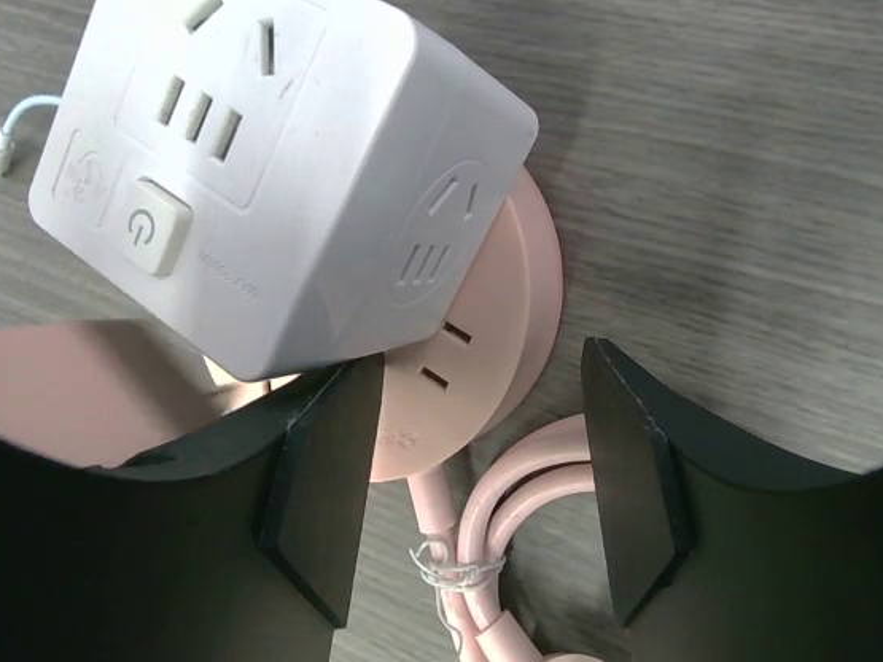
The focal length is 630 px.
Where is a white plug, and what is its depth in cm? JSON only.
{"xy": [277, 161], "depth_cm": 8.7}
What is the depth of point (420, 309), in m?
0.126
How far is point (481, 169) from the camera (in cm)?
11.2
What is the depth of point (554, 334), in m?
0.163
